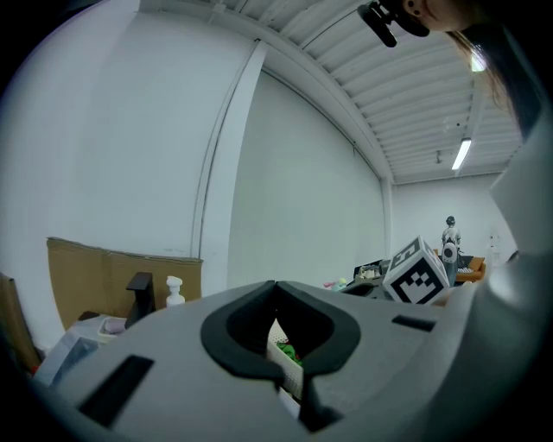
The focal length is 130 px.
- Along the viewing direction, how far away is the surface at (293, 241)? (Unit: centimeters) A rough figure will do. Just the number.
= 91
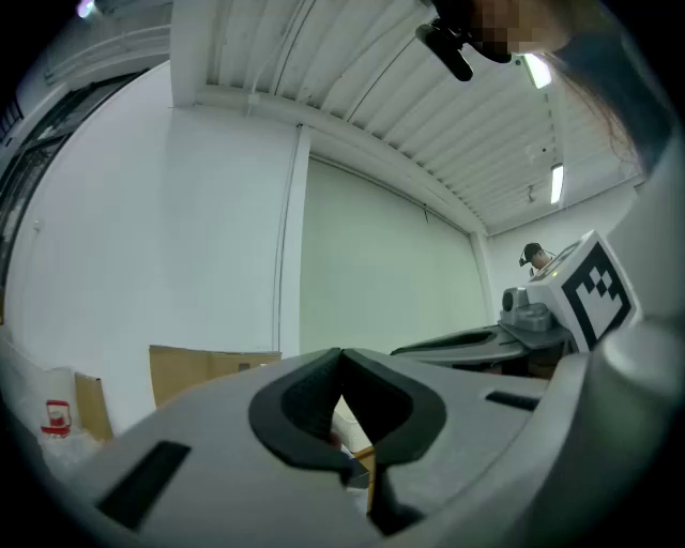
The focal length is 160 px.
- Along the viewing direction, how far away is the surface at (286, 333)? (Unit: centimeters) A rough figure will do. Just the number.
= 71
